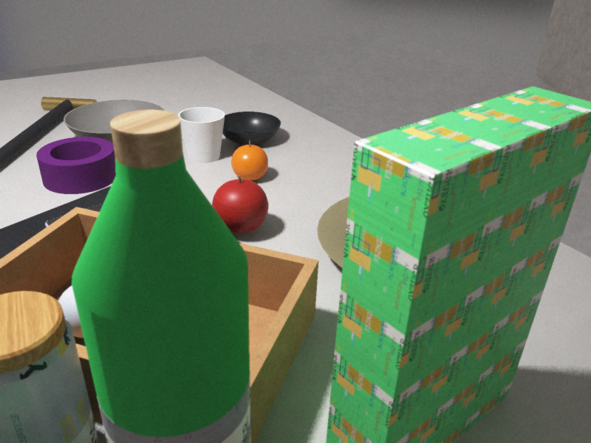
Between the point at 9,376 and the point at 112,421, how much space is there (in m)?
0.104

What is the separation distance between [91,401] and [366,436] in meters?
0.236

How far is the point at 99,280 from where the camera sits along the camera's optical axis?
0.798 ft

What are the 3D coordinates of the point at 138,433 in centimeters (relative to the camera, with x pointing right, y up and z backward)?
(-8.2, -11.0, -27.9)

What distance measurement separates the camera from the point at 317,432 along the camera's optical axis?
1.531 ft

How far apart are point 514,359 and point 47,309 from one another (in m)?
0.384

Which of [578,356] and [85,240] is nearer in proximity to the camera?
[578,356]

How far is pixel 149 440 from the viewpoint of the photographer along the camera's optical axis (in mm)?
280

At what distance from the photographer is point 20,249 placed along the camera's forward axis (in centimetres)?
55.4

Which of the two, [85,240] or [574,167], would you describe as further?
[85,240]

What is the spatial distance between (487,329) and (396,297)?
127 mm

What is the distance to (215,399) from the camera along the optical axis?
11.00 inches

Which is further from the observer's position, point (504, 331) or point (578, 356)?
point (578, 356)

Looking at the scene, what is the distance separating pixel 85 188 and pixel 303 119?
0.495m

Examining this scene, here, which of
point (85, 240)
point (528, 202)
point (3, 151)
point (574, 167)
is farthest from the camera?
point (3, 151)

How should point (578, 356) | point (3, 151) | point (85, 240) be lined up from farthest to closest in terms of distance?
point (3, 151) → point (85, 240) → point (578, 356)

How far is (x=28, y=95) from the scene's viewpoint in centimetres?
121.5

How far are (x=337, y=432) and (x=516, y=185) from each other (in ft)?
0.733

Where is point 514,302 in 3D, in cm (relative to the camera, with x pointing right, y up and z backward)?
(16.7, -6.2, -40.9)

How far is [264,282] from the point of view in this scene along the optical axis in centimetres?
57.9

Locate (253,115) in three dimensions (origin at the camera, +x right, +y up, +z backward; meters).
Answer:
(-0.084, 0.211, -1.065)

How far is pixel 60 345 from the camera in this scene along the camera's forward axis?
1.209ft

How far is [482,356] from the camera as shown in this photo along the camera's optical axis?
0.413 metres
